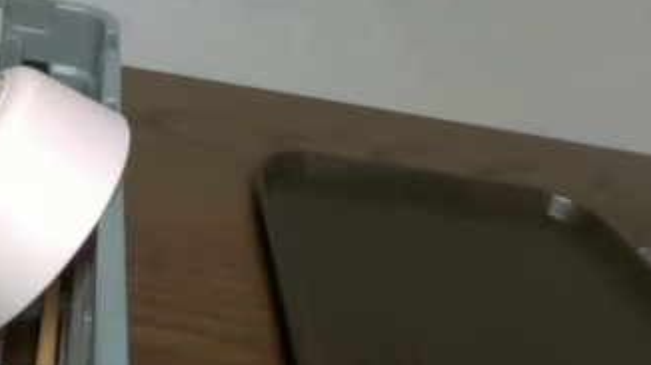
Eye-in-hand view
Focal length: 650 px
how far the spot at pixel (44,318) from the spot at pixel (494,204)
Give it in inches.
14.7 in

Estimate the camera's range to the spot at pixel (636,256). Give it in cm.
51.1 cm

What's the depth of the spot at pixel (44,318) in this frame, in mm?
262 mm

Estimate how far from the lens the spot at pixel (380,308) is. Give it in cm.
38.5 cm

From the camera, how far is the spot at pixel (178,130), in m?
0.495 m

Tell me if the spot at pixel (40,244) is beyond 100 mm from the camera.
Yes

